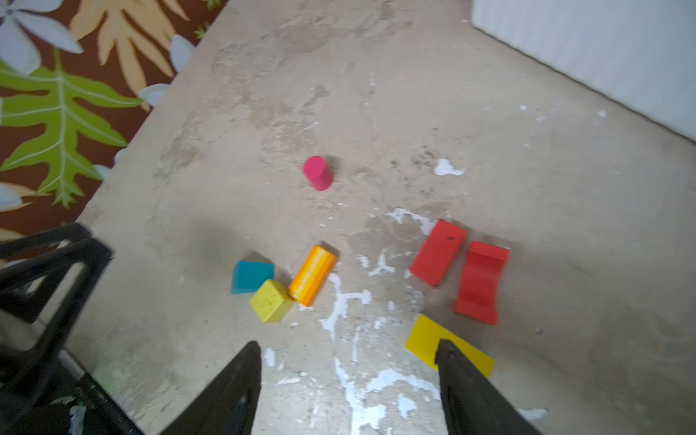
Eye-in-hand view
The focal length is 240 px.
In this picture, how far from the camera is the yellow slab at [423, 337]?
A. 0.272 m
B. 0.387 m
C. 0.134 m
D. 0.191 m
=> D
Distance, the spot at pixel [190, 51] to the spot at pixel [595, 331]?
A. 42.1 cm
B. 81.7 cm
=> B
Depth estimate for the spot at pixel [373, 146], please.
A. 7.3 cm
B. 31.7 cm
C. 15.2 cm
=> B
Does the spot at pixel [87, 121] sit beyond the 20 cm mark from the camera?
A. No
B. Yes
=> B
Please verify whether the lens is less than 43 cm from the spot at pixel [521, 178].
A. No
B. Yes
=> B
